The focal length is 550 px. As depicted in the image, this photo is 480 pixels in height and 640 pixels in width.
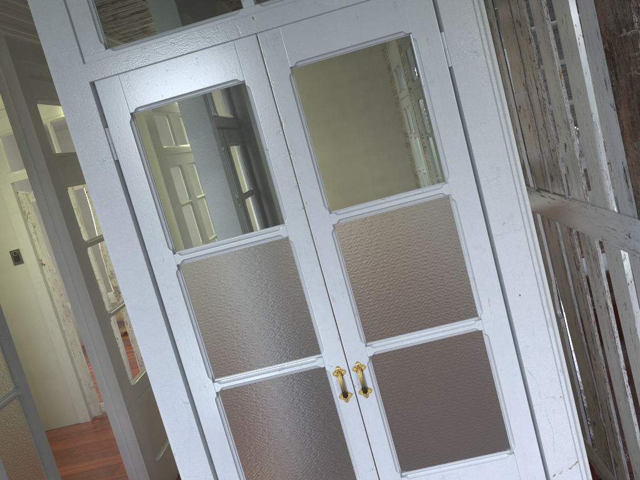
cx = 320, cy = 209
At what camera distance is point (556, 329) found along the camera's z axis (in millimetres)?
1700

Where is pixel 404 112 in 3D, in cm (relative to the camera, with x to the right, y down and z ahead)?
(25, -29, 163)

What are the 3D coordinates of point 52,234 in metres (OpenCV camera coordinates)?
(-1.44, 0.14, 2.98)

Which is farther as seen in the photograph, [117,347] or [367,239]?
[117,347]

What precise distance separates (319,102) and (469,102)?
17.2 inches

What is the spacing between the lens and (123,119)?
1.67 metres

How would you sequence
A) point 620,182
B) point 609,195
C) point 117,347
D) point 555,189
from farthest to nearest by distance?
point 117,347 > point 555,189 > point 609,195 > point 620,182

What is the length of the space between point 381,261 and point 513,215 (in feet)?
1.35

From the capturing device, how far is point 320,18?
1596 millimetres

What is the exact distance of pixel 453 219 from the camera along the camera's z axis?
1.67m

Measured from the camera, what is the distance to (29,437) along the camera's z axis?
231 cm

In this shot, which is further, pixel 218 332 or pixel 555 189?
pixel 555 189

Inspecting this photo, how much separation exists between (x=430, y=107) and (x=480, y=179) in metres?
0.26

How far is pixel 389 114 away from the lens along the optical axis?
1637 millimetres

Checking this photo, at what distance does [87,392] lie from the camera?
16.1 ft

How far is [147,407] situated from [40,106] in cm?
265

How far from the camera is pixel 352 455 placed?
1780 millimetres

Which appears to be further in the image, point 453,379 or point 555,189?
point 555,189

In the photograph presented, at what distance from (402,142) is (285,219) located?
422 mm

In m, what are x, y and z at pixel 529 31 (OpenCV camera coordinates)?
(0.76, -0.64, 2.00)

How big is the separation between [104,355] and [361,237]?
6.67ft

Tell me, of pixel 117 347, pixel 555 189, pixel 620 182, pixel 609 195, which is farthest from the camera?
pixel 117 347

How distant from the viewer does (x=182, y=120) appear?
5.50 ft
